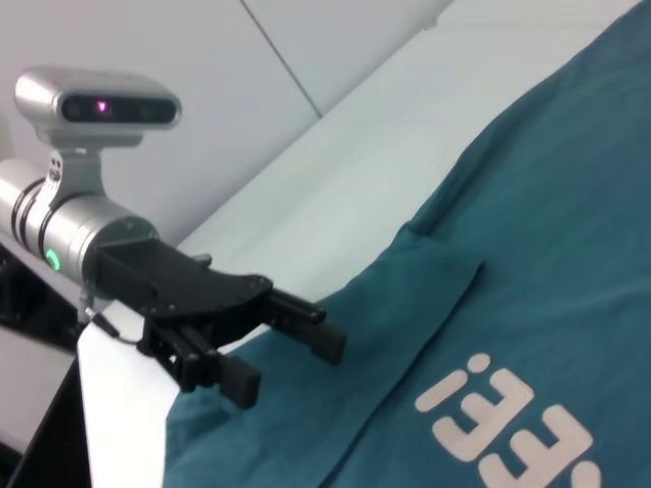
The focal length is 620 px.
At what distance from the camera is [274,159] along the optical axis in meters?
0.812

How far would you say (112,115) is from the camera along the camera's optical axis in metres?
0.377

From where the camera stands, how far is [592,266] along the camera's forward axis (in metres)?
0.364

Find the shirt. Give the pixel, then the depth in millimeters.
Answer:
[551,254], 389 millimeters

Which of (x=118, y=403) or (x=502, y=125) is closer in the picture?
(x=502, y=125)

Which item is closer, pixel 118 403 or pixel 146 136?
pixel 118 403

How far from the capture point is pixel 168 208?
78.7cm

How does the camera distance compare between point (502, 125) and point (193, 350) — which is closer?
point (193, 350)

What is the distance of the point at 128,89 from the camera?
382mm

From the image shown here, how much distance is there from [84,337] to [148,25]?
0.373m

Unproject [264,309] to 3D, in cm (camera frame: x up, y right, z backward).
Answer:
(-4.0, -3.7, -37.9)

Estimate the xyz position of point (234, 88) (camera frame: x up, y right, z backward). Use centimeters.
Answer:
(19.1, -11.1, -76.5)

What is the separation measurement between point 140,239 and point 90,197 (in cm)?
4.2

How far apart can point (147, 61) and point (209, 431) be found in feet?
1.469

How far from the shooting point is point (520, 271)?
1.291 feet

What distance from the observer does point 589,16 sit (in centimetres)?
57.6

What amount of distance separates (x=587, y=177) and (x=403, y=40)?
0.462 m

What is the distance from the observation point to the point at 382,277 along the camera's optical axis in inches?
17.99
